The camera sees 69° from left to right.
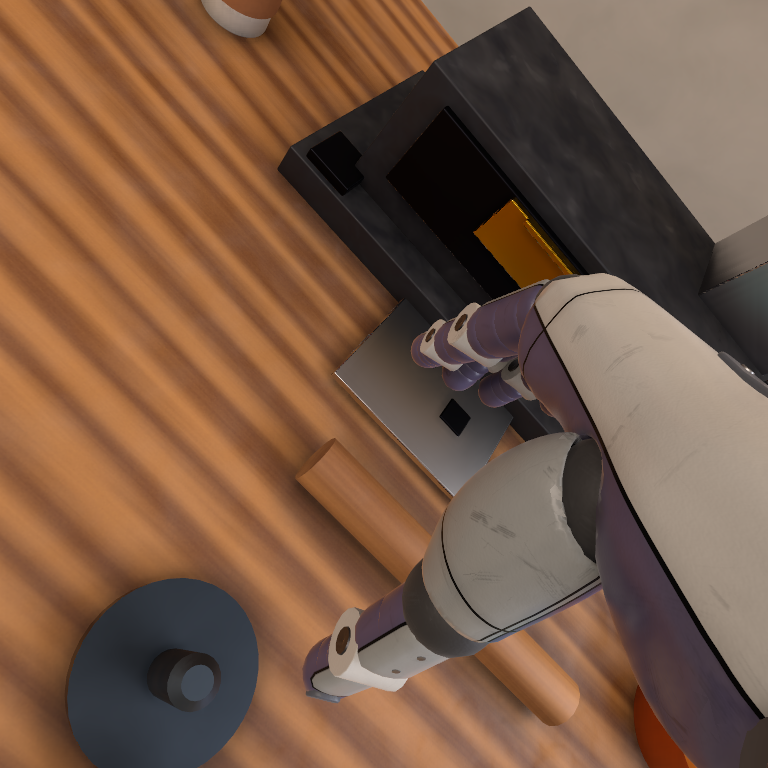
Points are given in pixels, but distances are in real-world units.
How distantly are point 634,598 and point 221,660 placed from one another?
34.4 cm

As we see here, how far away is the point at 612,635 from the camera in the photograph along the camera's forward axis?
572mm

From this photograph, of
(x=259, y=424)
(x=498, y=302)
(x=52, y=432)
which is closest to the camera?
(x=498, y=302)

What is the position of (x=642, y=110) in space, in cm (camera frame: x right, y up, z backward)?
(91.9, 97.2, -198.3)

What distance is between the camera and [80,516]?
1.174ft

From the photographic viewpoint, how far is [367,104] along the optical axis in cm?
59.3

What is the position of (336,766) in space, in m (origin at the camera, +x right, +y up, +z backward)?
(-0.033, -0.267, -0.389)

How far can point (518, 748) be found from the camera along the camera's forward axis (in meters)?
0.470

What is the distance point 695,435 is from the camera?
7.9 centimetres

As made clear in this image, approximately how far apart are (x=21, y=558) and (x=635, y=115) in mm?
2277

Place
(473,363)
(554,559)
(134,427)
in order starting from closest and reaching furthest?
(554,559)
(473,363)
(134,427)

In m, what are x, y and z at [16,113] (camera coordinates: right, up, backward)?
(-0.279, 0.206, -0.424)

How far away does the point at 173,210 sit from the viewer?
467mm

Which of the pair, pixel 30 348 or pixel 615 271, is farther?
pixel 615 271

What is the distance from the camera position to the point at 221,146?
51.6cm

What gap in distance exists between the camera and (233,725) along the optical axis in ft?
1.137

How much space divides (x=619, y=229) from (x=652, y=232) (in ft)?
0.186

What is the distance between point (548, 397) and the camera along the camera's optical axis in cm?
11.8

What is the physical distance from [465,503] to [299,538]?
0.346 m

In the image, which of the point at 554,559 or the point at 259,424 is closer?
the point at 554,559

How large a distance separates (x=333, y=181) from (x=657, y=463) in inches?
19.34

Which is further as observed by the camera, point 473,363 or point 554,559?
point 473,363

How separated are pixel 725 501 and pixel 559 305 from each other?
0.206ft
